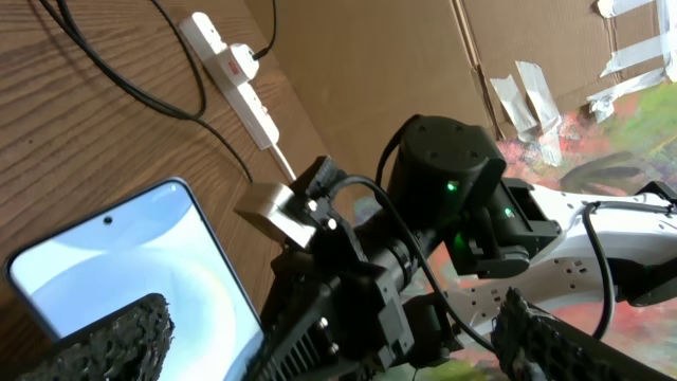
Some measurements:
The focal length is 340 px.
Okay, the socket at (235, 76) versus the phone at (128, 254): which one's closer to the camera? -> The phone sits closer.
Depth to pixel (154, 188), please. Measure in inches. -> 6.0 in from the camera.
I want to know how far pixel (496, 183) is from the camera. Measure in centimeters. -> Pixel (496, 183) sits about 24.0 cm away.
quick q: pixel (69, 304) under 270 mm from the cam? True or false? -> true
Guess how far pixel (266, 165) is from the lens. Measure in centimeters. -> It's about 52.5 cm away.
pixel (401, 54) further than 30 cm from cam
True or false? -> true
